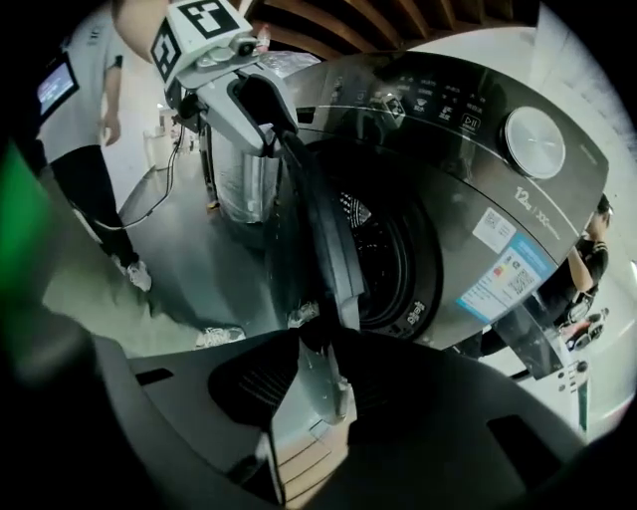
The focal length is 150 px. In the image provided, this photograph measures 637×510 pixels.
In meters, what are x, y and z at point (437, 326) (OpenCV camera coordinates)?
(0.176, 0.108, 0.184)

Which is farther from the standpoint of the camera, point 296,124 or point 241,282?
point 241,282

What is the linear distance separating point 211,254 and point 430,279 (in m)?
0.979

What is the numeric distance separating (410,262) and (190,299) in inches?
34.44

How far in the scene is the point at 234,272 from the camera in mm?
729

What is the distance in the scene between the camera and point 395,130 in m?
0.136

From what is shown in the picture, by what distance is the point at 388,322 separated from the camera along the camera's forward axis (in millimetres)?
268

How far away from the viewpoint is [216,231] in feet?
2.865

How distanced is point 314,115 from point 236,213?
0.718 m

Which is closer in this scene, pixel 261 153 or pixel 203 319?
pixel 261 153

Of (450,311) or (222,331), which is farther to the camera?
(222,331)

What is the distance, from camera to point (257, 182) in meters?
0.622

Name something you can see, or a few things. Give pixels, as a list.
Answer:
- black front-loading washing machine (468, 150)
- person (91, 150)

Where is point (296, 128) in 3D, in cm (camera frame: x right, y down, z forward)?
(-3.2, -16.1, 15.7)

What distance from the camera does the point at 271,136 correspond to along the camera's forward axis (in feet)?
0.445

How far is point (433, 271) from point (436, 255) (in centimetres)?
2.4

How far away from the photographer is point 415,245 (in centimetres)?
18.0

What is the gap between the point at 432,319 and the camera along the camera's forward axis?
0.619 ft
